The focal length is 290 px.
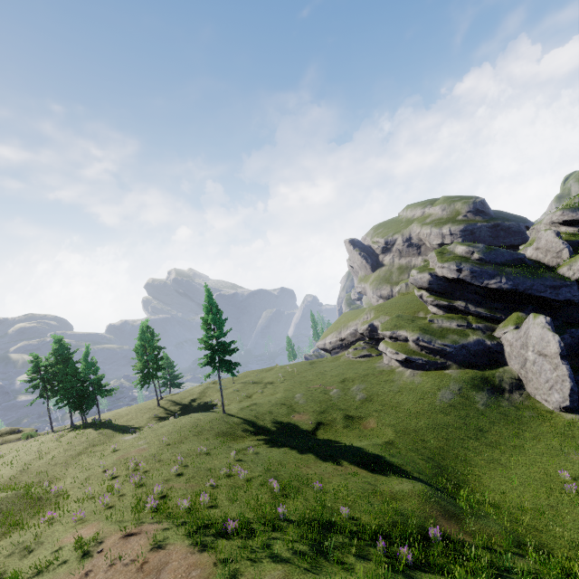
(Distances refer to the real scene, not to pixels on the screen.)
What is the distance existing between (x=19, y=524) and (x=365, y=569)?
815 inches

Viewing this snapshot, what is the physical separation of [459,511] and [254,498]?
1242 centimetres

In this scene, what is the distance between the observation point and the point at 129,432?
3366cm

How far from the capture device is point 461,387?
31.9 m

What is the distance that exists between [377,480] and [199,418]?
2046 cm

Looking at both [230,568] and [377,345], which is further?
[377,345]

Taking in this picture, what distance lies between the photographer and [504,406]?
1142 inches

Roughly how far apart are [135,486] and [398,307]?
45059mm

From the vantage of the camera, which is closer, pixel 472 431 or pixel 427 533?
pixel 427 533

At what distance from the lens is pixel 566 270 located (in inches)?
1320

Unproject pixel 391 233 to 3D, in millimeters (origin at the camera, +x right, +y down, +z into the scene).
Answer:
(26125, -14282, 74312)

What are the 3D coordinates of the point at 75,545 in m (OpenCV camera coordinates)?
(-9.92, 11.85, 13.42)

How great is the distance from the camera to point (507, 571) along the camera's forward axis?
12414mm

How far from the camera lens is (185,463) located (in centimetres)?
2281

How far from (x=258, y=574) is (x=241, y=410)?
993 inches

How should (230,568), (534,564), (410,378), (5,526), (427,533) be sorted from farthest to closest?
(410,378) → (5,526) → (427,533) → (534,564) → (230,568)

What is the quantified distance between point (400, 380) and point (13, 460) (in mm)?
42696

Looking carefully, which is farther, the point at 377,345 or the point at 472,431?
the point at 377,345

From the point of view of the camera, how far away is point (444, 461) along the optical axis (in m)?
24.0

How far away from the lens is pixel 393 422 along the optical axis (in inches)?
1160

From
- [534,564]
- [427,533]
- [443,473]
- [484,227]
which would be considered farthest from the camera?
[484,227]

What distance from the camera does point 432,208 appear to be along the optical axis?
227ft

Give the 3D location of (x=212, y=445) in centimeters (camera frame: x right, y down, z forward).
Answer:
(-697, 1407, 2609)
